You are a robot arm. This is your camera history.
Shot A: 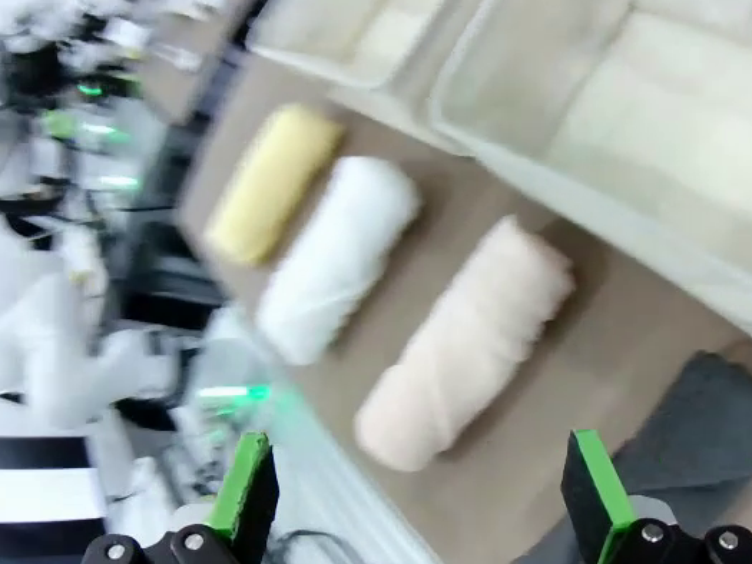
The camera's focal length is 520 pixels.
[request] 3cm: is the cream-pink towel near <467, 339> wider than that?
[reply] yes
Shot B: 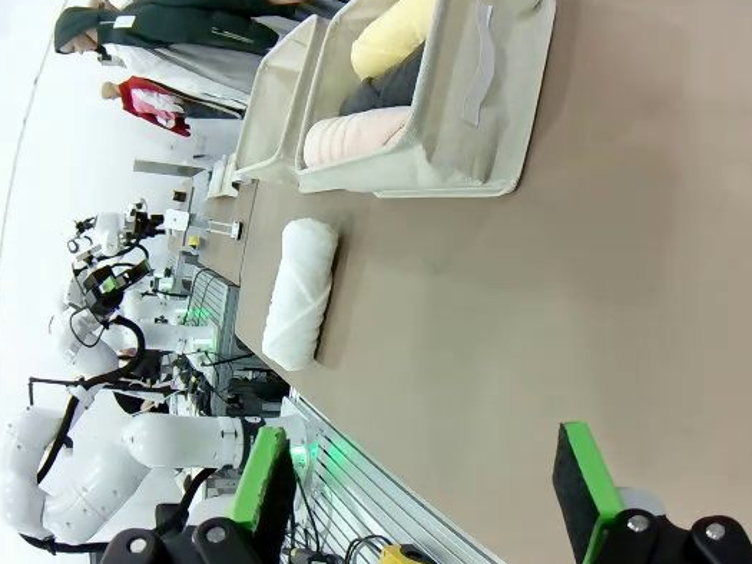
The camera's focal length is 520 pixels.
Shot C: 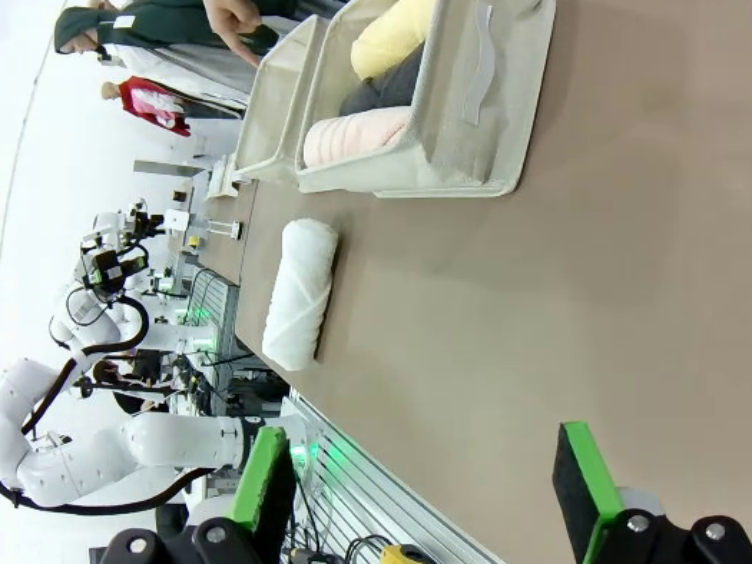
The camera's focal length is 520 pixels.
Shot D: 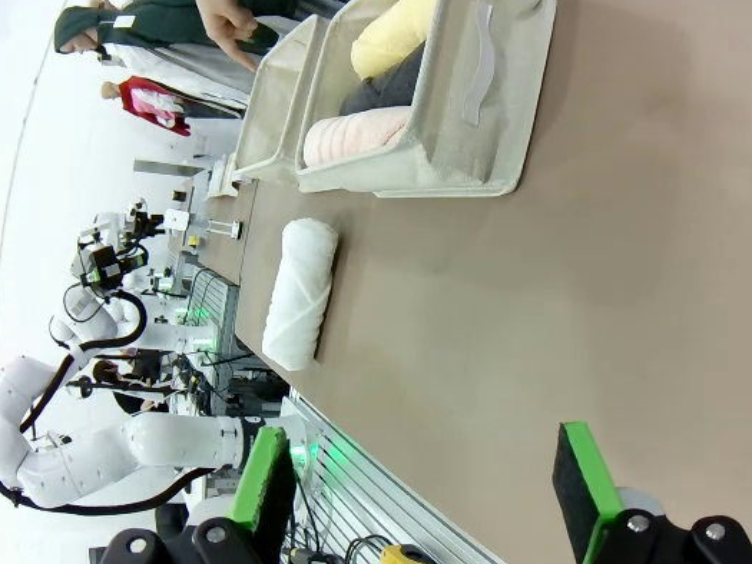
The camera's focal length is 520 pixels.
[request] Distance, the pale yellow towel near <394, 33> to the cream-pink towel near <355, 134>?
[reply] Best guess: 12.2cm.
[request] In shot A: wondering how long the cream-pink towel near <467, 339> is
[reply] close to 21.2cm
